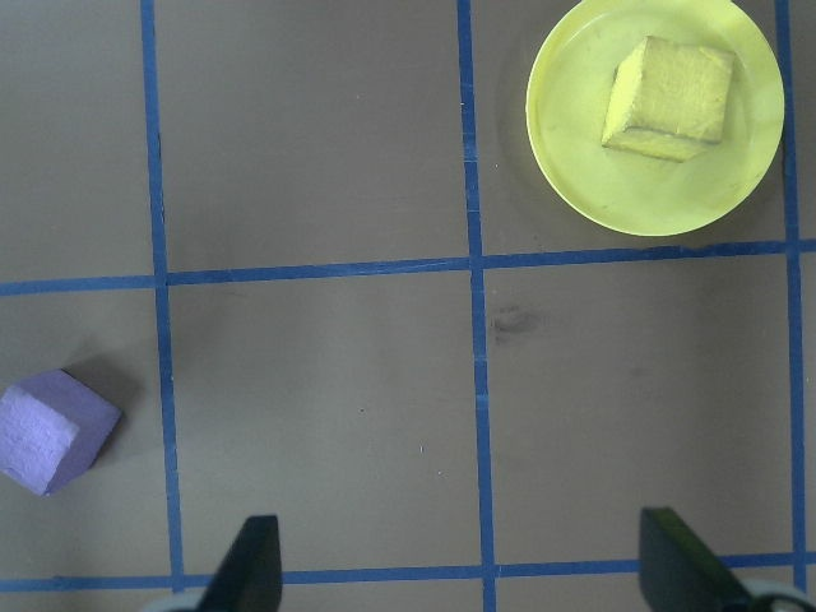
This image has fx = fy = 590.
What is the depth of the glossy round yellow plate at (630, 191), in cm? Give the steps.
Real size ≈ 18.3 cm
Opposite edges: (527, 117), (783, 117)
Apparent size = 783 − 527 = 256 px
Distance = focal length × real size / apparent size = 590 × 18.3 / 256 = 42.2 cm
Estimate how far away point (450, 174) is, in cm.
44.2
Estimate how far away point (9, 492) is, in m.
0.46
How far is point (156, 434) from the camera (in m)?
0.46
